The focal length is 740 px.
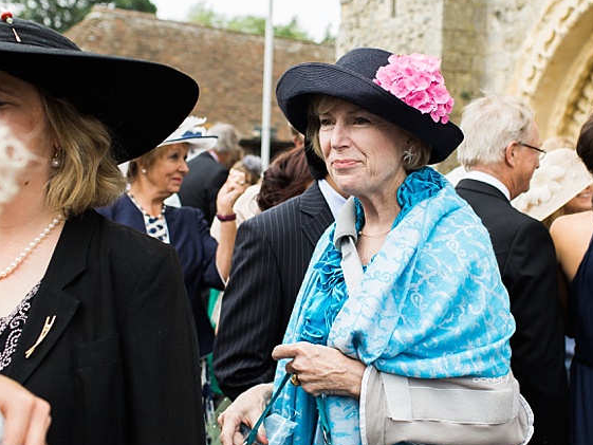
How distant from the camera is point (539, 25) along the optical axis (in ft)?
24.0

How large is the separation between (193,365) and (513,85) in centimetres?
677

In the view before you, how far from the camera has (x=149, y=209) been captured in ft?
13.2

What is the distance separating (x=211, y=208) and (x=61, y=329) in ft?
15.1

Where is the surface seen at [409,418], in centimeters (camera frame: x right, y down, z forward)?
(29, 50, 192)

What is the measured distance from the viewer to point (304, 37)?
54.4 m

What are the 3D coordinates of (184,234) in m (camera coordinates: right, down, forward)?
(-0.61, 0.06, 4.16)

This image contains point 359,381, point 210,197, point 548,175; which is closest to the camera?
point 359,381

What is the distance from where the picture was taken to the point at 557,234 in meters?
3.14

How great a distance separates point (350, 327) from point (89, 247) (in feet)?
2.20

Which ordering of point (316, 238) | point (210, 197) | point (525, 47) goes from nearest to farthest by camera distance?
point (316, 238) < point (210, 197) < point (525, 47)

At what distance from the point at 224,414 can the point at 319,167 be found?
0.94 metres

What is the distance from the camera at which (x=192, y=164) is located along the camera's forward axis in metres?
6.52

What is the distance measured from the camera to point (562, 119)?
773cm

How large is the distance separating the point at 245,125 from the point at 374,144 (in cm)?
1853

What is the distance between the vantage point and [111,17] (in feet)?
68.9

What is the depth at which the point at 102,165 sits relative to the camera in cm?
187

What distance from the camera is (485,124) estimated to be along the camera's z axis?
10.3 feet

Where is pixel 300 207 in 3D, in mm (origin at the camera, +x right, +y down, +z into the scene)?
(17, -54, 2678)

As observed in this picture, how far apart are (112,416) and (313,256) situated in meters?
0.87

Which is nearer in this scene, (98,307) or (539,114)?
(98,307)

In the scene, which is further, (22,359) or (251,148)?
(251,148)

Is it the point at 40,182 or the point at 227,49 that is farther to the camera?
the point at 227,49
